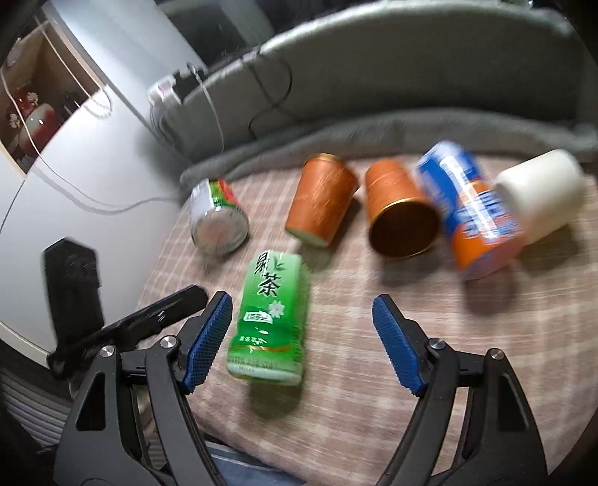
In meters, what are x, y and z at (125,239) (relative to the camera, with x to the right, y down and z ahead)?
(-0.412, 0.008, 0.430)

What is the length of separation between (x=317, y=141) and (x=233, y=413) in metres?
0.369

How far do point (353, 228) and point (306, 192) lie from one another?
0.222 ft

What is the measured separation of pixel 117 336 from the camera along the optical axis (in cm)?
9.3

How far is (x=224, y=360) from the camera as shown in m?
0.228

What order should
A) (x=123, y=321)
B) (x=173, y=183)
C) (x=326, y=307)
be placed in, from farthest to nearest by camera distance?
(x=173, y=183), (x=326, y=307), (x=123, y=321)

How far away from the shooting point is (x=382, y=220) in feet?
0.708

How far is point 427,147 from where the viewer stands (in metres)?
0.251

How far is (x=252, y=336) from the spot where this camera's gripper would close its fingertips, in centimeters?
5.7

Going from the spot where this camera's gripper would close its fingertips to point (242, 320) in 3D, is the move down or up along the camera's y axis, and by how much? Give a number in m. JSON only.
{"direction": "down", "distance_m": 0.029}

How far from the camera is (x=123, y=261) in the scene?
42.2cm

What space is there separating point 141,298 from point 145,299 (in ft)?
0.096

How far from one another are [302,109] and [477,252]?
1.017ft

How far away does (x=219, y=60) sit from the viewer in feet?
2.219

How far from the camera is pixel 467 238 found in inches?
5.43

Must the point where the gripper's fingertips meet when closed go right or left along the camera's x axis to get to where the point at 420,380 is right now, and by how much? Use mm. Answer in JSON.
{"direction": "right", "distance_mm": 40}

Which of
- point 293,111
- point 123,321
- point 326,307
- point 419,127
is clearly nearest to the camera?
point 123,321

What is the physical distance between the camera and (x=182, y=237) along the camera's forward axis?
426mm

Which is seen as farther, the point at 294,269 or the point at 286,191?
the point at 286,191

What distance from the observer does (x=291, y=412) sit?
16.7 centimetres

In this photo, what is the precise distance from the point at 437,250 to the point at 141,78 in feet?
2.395

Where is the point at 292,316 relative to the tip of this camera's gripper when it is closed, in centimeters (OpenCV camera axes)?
(-0.7, 2.6, 4.4)

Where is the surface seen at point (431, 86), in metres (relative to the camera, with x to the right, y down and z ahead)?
(0.171, -0.194, 0.217)

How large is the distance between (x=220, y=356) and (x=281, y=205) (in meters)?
0.223

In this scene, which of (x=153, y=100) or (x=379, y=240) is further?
(x=153, y=100)

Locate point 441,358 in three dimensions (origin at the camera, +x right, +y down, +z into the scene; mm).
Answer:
(51, 44, 63)
